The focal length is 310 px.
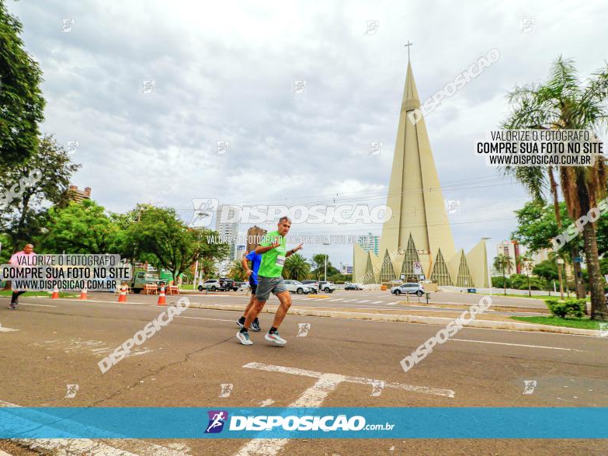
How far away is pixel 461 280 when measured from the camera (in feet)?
251

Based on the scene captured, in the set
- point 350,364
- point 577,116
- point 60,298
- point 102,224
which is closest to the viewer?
point 350,364

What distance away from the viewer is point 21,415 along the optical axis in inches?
95.8

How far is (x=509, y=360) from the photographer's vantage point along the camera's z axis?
4759 millimetres

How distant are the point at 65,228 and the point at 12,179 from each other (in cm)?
623

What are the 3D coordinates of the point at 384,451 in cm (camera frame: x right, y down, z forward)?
(54, 150, 209)

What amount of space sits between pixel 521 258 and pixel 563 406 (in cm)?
3767

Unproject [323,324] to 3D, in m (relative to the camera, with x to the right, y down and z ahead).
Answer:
(0.51, 2.60, 8.38)

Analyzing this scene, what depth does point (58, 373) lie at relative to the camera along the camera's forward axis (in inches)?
137

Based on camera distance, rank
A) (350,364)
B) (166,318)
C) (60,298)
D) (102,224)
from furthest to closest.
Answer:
1. (102,224)
2. (60,298)
3. (166,318)
4. (350,364)

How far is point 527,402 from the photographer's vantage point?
306 centimetres

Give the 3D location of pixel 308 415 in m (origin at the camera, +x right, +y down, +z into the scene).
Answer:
(0.03, 1.54, 2.56)

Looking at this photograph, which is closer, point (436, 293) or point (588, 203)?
point (588, 203)

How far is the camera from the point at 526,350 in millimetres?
5606

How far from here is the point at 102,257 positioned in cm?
3111

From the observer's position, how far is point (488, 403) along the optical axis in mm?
2992

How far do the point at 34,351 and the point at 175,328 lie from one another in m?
2.59

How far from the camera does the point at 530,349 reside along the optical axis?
5702 millimetres

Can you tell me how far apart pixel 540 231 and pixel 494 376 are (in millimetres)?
22959

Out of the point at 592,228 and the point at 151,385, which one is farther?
the point at 592,228

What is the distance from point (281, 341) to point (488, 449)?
11.1 ft

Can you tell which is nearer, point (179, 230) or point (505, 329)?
point (505, 329)

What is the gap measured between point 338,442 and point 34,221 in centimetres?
3083
